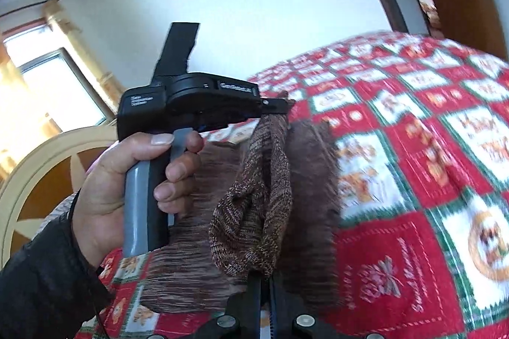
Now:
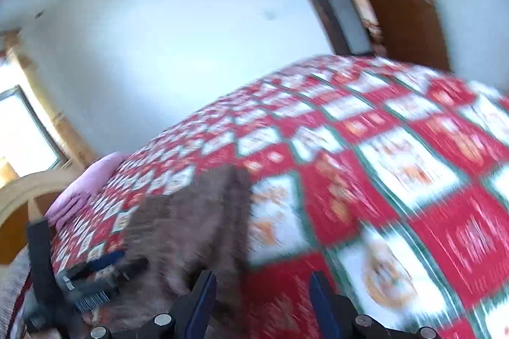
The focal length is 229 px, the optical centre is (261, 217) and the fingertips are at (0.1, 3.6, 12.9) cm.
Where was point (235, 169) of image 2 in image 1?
[313, 123]
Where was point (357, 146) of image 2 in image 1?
[442, 116]
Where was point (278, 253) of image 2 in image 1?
[375, 210]
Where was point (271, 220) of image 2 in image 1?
[363, 175]
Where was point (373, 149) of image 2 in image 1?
[458, 121]
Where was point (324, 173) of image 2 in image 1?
[413, 135]
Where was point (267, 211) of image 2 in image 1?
[357, 166]
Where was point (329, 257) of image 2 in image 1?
[432, 218]
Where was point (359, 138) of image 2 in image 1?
[442, 109]
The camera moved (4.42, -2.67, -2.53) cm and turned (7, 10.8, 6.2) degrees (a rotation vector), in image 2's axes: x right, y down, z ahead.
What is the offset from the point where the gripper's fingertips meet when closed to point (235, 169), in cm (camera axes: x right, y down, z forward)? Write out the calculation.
Match in image 1: (313, 123)
Lens distortion: too large to triangulate
Depth by eye ≈ 34.3 cm
Right of the camera ≈ -4.0 cm
Down from the camera ≈ -7.4 cm
From the fingertips = (right, down, depth) - fingertips = (-4.0, -7.4, 34.3) - (0.1, 3.6, 12.9) = (-4.1, -11.0, 21.4) cm
Between the fingers? no
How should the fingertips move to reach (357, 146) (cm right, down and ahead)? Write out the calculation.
Match in image 1: (442, 116)
Lens distortion: too large to triangulate
Depth by eye ≈ 27.9 cm
Right of the camera ≈ 12.9 cm
Down from the camera ≈ -9.6 cm
From the fingertips = (right, down, depth) - fingertips = (12.9, -9.6, 27.9) - (0.1, 3.6, 12.9) = (12.8, -13.2, 15.0) cm
Between the fingers? no
